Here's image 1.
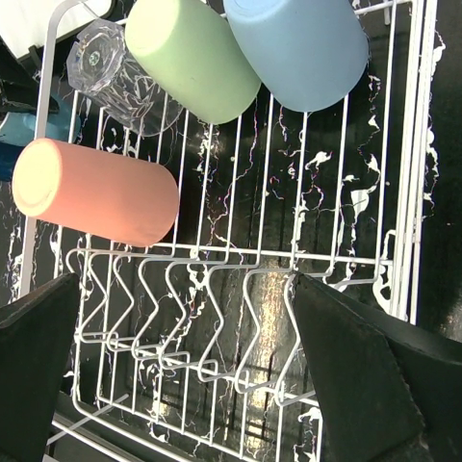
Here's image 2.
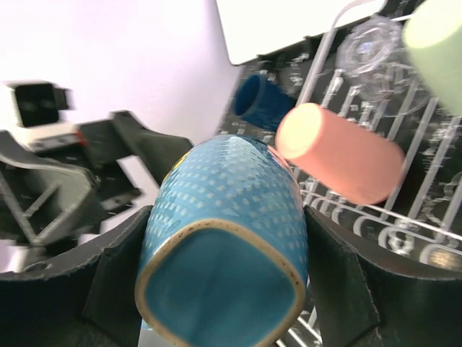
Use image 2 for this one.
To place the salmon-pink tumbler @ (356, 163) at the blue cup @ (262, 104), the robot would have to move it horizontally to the left in the image.
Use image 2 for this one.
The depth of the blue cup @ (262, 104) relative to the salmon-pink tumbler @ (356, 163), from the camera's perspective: farther.
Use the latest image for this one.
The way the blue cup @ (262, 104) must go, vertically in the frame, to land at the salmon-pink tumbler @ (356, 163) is down.
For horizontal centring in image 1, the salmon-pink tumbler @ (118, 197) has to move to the right.
